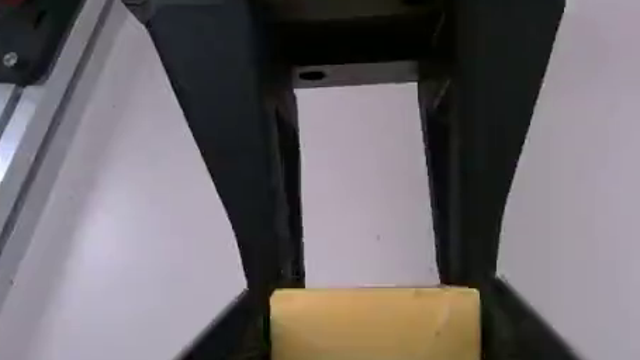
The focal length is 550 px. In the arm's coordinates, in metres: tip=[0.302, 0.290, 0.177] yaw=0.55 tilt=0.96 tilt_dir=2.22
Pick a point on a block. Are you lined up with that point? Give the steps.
Block: at (376, 346)
Going straight down, the gripper lands at: (378, 311)
Error right in the image ≈ 0.001 m
Error up in the image ≈ -0.006 m
Image right, in the arm's axes = (cos(yaw), sin(yaw)) = (cos(0.55), sin(0.55)) = (0.853, 0.523)
Image up, in the arm's axes = (-sin(yaw), cos(yaw)) = (-0.523, 0.853)
Move = error right × image right + error up × image up = 0.001 × (0.853, 0.523) + (-0.006) × (-0.523, 0.853) = (0.004, -0.005) m
Target = tip + move = (0.302, 0.290) + (0.004, -0.005) = (0.306, 0.285) m
Length of the move = √(0.004² + (-0.005)²) = 0.006 m
Lined up (within 0.02 m)? 0.006 < 0.02, so yes
